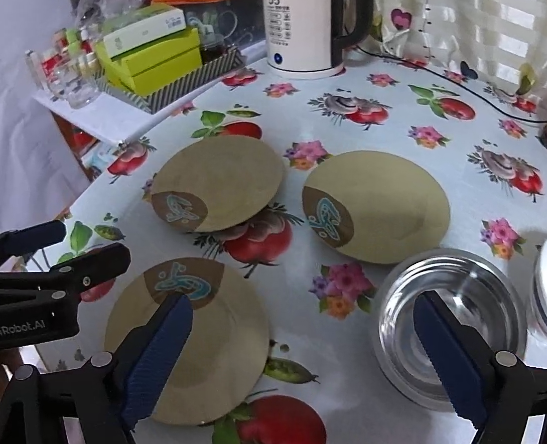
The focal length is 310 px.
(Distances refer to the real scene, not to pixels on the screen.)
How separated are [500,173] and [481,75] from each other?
27.9 cm

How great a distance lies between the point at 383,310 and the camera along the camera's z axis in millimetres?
201

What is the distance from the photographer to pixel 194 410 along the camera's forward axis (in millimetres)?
195

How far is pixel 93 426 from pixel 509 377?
4.12 inches

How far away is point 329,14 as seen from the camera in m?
0.41

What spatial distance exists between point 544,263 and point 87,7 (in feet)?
3.58

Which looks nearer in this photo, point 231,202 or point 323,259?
point 323,259

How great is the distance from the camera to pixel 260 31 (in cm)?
64.0

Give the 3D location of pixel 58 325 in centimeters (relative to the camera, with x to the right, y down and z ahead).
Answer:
(-9.0, 4.3, 10.1)

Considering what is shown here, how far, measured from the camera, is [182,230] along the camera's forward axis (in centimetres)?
29.0

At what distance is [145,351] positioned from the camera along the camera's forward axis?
79 mm

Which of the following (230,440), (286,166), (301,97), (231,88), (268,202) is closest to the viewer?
(230,440)

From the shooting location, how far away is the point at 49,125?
852 mm

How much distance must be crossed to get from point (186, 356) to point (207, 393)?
1.48 inches

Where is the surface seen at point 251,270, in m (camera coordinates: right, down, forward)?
(-0.020, 0.044, 0.277)

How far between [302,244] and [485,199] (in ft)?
0.72

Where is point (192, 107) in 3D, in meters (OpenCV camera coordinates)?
(-0.134, -0.184, 0.466)

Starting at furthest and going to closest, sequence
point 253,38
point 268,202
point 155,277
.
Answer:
point 253,38
point 268,202
point 155,277

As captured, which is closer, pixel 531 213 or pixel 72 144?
pixel 531 213

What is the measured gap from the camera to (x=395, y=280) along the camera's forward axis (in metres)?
0.21

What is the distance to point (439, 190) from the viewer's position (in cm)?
28.8

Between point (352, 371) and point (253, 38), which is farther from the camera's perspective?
point (253, 38)

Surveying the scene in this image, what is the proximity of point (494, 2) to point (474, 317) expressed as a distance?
1.683 ft
